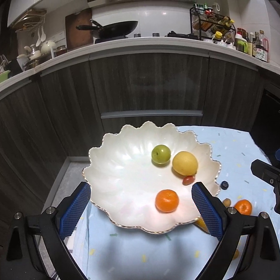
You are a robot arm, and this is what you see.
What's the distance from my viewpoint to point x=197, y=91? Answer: Estimated at 61.8 centimetres.
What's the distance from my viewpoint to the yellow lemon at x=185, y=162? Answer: Estimated at 27.1 centimetres.
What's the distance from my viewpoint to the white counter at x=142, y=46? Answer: Estimated at 49.6 centimetres.
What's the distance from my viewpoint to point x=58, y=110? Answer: Estimated at 70.8 centimetres.
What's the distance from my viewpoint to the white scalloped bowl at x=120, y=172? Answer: Estimated at 31.4 centimetres.
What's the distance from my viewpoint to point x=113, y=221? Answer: Estimated at 16.5 centimetres.
